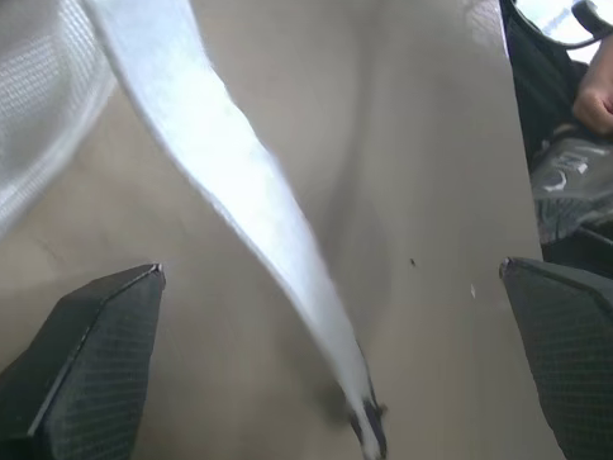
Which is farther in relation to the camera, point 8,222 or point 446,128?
point 446,128

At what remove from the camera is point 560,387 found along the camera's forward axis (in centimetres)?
8.1

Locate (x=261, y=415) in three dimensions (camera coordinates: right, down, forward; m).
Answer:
(-0.009, 0.036, 0.095)

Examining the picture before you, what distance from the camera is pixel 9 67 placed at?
0.300ft

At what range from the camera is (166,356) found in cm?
9.4

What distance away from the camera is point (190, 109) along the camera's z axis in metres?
0.088

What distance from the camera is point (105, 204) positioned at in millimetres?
108

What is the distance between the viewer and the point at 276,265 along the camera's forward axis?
3.57 inches

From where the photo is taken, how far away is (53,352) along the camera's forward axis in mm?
63

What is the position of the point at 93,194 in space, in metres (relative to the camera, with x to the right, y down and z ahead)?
(-0.047, -0.008, 0.108)

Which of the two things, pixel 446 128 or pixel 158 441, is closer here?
pixel 158 441

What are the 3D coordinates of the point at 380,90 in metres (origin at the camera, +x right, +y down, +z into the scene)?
(0.026, -0.049, 0.180)

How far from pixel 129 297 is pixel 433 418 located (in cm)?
6.9

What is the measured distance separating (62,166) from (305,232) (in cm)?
5.7

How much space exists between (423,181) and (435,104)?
4.6cm

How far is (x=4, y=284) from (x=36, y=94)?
39mm

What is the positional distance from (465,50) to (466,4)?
0.045 metres

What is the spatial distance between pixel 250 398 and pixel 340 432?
0.066ft

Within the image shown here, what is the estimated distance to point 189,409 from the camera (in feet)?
0.295

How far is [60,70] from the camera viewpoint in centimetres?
10.6
